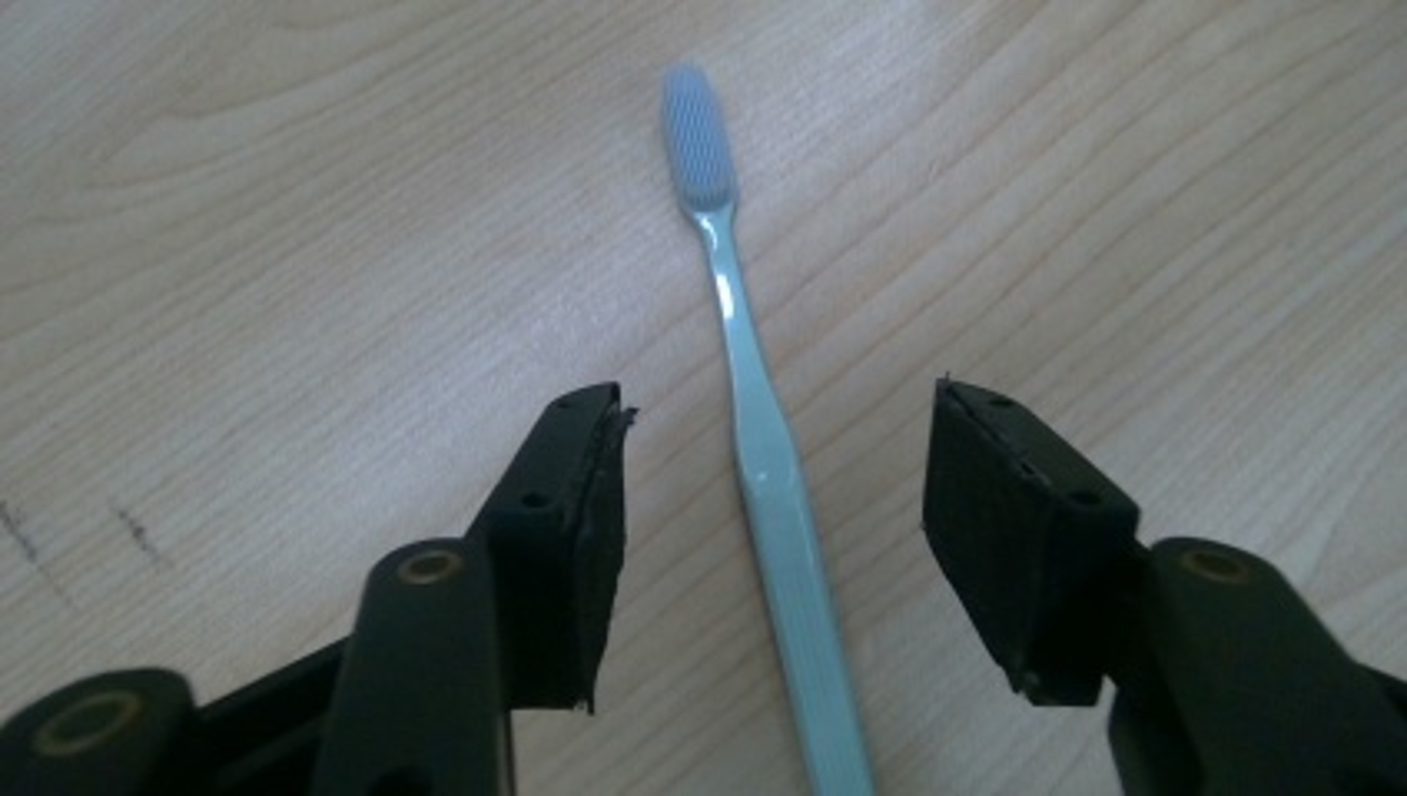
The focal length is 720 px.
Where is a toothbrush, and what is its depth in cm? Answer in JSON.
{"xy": [695, 140], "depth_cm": 14.1}
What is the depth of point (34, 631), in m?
0.154
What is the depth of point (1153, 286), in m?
0.152
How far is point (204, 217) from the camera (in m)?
0.152
